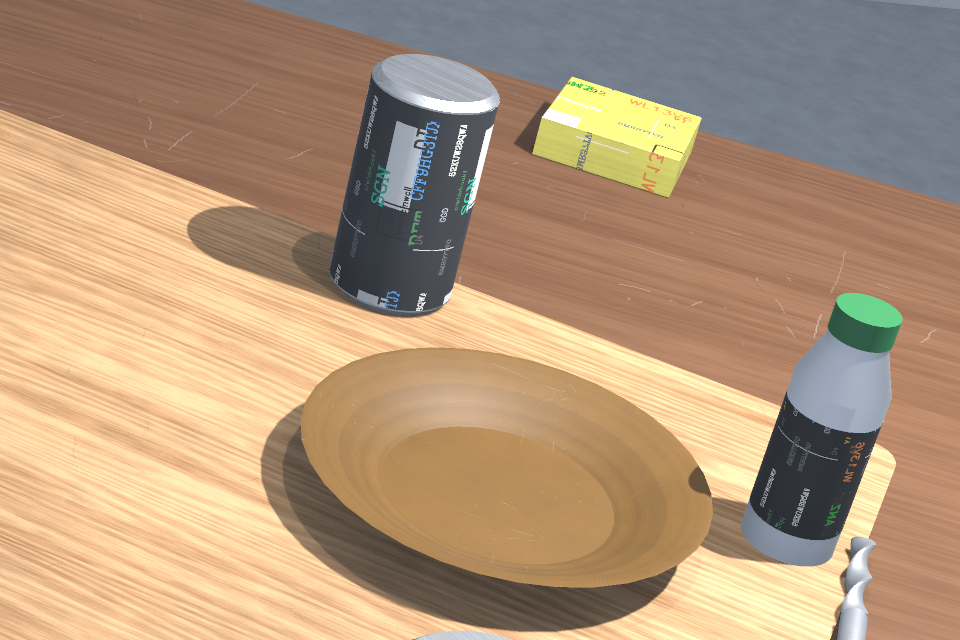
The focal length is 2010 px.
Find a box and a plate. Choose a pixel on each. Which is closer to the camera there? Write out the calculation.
Box: pixel (617, 136), depth ≈ 126.0 cm
Plate: pixel (506, 467), depth ≈ 92.9 cm
Compare the depths: 92.9 < 126.0
Answer: plate
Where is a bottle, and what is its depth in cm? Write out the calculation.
Pixel: (824, 435)
Opposite edges: (778, 560), (874, 297)
Apparent size = √((874 - 778)² + (560 - 297)²) = 280 px
Physical size ≈ 12.9 cm
Distance from the camera = focal length · physical size / apparent size = 2010 · 12.9 / 280 = 92.6 cm
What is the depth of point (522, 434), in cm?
95.7
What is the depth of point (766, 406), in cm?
104.8
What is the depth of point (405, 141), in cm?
99.5
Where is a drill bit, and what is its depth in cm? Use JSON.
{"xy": [855, 590], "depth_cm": 89.3}
